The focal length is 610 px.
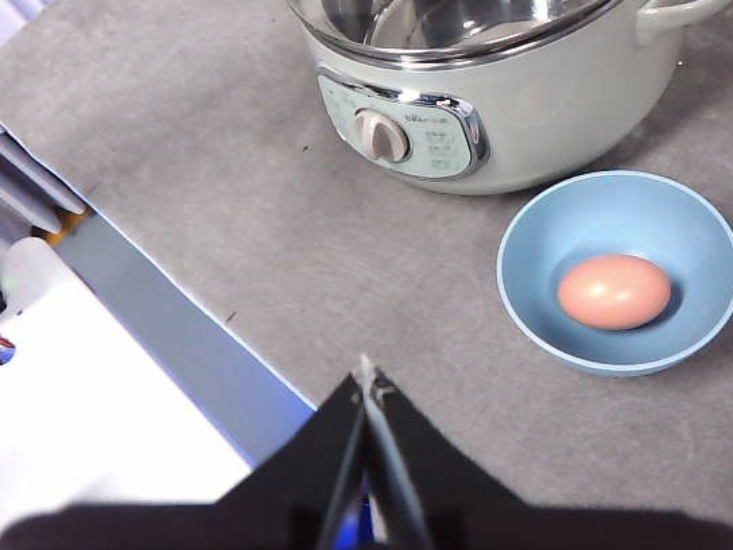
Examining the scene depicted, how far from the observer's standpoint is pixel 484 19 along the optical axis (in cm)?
47.3

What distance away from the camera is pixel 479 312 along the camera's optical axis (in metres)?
0.393

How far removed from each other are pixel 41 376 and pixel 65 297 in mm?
70

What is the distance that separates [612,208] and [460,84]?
0.121 metres

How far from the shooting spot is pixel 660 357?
31.3cm

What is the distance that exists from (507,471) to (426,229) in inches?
6.84

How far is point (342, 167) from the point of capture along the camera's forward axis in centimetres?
48.6

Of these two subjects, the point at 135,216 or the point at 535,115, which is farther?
the point at 135,216

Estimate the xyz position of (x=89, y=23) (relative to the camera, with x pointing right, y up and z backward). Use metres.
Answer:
(-0.320, 0.291, -0.704)

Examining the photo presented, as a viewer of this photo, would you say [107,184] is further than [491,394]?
Yes

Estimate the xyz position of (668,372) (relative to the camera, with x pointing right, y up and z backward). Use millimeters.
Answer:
(169, -55, -342)

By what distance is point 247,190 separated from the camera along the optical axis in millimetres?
505

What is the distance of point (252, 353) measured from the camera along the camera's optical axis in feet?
1.417

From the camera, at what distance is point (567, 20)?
0.302 meters

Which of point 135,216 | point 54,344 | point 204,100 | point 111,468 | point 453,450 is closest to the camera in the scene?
point 453,450

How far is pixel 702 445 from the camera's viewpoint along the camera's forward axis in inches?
12.58

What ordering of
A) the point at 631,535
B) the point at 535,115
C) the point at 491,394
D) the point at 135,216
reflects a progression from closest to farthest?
the point at 631,535 < the point at 535,115 < the point at 491,394 < the point at 135,216

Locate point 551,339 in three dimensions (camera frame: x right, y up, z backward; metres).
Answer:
(0.105, -0.036, -0.346)

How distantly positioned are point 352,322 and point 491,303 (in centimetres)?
9.5

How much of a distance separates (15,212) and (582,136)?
1.585m

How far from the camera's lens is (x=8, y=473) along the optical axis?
0.447m

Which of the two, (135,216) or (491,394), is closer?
(491,394)

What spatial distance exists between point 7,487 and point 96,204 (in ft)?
0.803
